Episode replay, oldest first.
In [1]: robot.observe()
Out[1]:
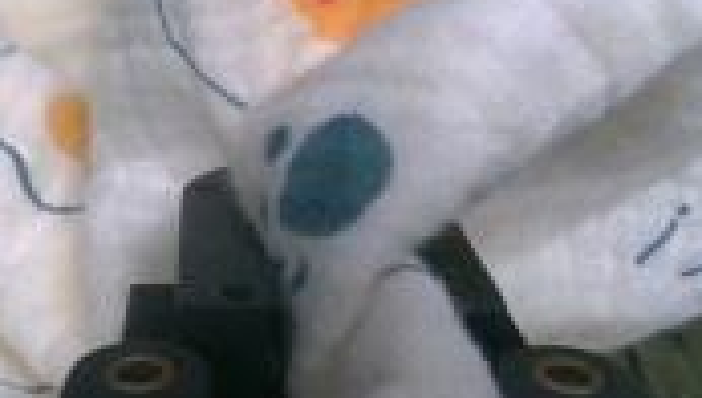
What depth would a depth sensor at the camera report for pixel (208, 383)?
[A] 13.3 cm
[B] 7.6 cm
B

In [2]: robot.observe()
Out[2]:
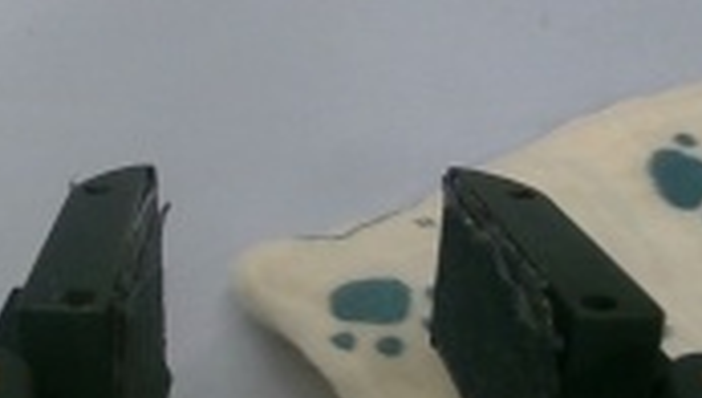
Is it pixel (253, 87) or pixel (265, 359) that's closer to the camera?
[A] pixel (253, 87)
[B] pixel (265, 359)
B

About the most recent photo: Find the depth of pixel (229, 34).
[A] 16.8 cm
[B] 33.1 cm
A

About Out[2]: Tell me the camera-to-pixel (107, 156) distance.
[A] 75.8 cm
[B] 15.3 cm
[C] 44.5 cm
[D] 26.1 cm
B

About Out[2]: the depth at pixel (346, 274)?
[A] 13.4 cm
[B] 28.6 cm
A

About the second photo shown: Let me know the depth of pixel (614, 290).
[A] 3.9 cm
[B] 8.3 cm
B

